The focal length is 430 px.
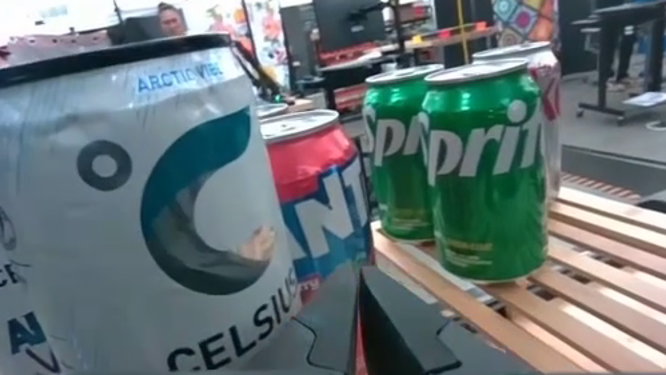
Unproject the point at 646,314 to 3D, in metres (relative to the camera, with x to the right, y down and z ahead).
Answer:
(0.156, 0.063, 0.216)

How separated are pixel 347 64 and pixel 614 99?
2588 mm

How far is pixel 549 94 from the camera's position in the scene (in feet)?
1.03

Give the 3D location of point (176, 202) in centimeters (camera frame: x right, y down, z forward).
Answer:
(-3.2, 0.3, 8.8)

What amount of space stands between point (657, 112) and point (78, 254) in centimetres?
460.0

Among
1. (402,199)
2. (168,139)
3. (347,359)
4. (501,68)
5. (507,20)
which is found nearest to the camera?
(347,359)

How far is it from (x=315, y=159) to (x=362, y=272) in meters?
0.07

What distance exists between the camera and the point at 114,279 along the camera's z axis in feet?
0.29

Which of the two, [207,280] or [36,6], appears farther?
[36,6]

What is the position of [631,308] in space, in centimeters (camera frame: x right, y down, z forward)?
(15.1, 6.2, 21.9)

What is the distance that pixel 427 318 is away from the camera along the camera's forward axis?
0.244 feet

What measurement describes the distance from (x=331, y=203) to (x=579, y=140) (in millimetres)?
3954

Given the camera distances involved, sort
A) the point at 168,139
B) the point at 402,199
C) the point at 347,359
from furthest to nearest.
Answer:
the point at 402,199 → the point at 168,139 → the point at 347,359

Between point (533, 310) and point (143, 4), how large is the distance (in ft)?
14.09

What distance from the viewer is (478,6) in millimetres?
4413

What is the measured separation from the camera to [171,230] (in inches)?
3.47

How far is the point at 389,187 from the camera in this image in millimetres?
311

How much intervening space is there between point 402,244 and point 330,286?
0.791ft

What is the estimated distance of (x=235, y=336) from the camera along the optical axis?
3.91 inches

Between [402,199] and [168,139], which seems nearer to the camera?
[168,139]

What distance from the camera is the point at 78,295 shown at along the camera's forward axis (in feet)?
0.29

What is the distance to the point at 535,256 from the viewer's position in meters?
0.25

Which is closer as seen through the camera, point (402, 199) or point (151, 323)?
point (151, 323)
